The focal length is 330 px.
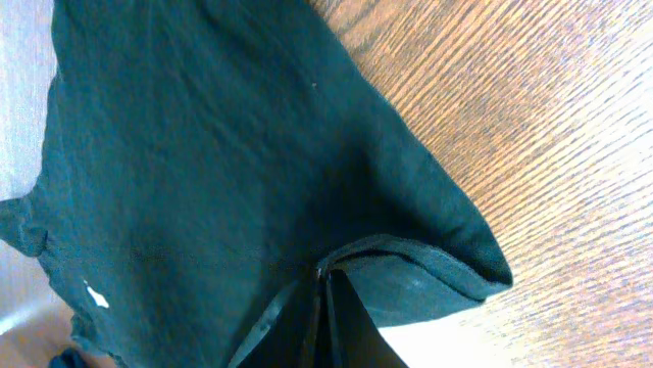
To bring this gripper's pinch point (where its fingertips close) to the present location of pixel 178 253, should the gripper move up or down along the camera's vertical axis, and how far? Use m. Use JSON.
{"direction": "down", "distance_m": 0.022}

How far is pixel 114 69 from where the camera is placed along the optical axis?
0.719 feet

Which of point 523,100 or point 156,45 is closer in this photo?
point 523,100

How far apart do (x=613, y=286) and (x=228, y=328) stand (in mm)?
254

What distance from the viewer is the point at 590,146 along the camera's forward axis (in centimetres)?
11.1

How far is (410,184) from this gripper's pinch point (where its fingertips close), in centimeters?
7.4

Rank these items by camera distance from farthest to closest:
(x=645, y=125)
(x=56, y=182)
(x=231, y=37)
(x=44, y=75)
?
1. (x=56, y=182)
2. (x=44, y=75)
3. (x=231, y=37)
4. (x=645, y=125)

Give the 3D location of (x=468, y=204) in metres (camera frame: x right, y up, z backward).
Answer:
(0.060, -0.009, -0.137)

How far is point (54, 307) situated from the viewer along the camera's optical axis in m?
0.517

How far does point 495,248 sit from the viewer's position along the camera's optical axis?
0.139m

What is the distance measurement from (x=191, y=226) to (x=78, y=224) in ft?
0.628

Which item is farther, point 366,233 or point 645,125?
point 366,233

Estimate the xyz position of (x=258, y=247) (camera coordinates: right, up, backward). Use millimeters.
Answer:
(-42, -42, -217)

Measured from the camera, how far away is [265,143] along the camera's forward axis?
181mm

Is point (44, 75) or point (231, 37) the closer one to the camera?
point (231, 37)

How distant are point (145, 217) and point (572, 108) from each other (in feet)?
0.953

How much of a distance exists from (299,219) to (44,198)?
343mm

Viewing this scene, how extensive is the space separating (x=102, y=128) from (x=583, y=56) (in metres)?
0.292

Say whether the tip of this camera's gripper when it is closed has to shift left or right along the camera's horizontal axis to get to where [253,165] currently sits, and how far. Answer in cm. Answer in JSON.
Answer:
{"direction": "left", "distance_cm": 4.0}

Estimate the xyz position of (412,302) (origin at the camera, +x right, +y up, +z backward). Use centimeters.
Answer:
(4.5, -6.0, -16.7)

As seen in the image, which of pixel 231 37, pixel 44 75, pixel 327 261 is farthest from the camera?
pixel 44 75

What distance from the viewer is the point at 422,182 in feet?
0.474

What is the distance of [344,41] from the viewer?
139mm

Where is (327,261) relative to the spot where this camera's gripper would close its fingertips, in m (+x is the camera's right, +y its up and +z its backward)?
(0.002, -0.010, -0.093)

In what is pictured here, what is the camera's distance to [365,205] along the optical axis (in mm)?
165

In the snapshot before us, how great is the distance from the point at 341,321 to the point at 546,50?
108mm

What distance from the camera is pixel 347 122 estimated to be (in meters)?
0.151
